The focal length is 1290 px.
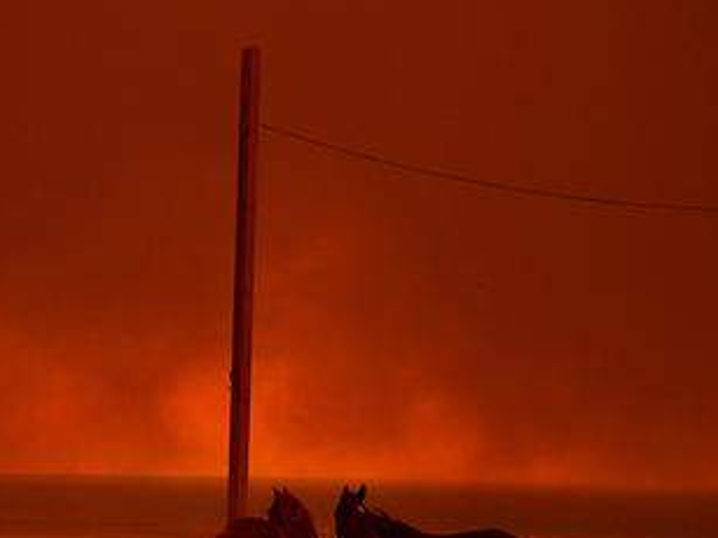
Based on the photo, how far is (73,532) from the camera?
37057 millimetres

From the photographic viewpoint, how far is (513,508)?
3124 inches

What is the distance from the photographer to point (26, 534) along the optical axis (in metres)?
34.4

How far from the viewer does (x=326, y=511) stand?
5583 cm

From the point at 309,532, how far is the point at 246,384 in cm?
193

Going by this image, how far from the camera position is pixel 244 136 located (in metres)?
13.9

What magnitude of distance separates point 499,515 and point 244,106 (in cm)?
5331

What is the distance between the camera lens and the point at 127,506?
64.4 meters

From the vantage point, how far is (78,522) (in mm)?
43861

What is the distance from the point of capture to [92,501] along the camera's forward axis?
2824 inches

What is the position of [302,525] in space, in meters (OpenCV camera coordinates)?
(-0.52, 2.36, 11.84)

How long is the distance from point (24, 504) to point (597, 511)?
3567cm

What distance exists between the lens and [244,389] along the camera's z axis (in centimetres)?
1319

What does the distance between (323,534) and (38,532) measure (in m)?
8.16

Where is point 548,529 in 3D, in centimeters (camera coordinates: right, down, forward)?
(728, 1004, 4974)

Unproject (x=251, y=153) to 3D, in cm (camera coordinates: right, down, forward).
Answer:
(-115, -123, 1381)
